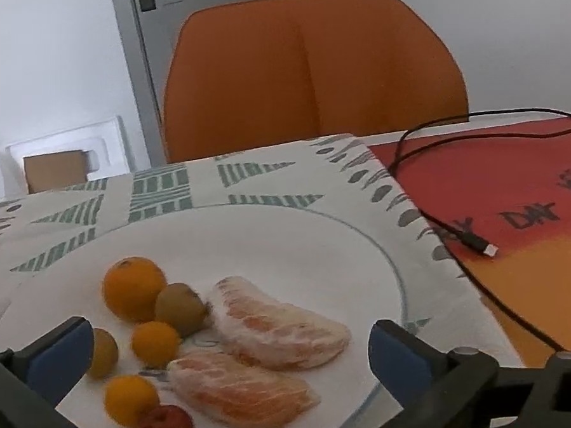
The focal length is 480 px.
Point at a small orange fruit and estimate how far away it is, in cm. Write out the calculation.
Position in the image: (131, 287)
Edge pixels: (121, 318), (143, 257)
Size in the image = sqrt((143 - 121)^2 + (318 - 257)^2) = 65 px
Actual size: about 3.7 cm
Distance from the camera = focal length * actual size / size in the image = 480 * 3.7 / 65 = 27.3 cm
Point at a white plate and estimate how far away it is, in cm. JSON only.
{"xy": [308, 259], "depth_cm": 26.3}
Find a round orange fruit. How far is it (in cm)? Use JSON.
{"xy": [152, 341], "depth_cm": 23.0}
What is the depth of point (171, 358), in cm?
23.0
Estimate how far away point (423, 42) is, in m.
0.68
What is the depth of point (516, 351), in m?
0.20
